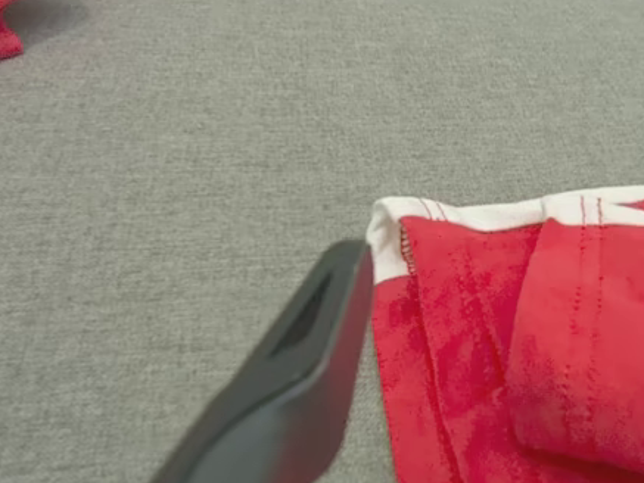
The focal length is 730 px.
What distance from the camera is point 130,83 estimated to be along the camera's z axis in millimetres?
273

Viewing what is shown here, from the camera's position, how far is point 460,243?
0.632 ft

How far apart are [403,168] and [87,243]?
9.3 cm

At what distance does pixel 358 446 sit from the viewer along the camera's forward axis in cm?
16.5

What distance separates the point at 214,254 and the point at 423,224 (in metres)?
0.06

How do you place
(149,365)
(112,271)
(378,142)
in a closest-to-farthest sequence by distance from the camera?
(149,365) < (112,271) < (378,142)

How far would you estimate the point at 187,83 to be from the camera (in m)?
0.27

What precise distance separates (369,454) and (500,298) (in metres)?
0.05

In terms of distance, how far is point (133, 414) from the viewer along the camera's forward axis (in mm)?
175

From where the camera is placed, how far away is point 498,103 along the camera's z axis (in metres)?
0.26

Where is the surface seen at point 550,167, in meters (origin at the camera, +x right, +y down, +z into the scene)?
(0.075, -0.025, 0.230)

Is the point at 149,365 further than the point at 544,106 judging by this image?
No

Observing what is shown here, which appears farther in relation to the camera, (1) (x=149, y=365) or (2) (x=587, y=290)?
(1) (x=149, y=365)

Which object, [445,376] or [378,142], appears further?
[378,142]

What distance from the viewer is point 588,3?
33.4cm

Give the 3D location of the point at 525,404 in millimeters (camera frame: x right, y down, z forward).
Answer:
(42, 35, 148)

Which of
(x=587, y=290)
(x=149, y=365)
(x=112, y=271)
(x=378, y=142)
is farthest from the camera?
(x=378, y=142)

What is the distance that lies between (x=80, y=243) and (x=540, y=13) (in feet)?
0.72

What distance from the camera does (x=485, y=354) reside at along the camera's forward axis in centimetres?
17.1

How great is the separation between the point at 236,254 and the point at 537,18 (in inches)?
7.57

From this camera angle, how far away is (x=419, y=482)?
15.6 centimetres

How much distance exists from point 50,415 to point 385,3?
0.748 feet

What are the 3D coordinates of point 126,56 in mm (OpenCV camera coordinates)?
(-70, -69, 288)
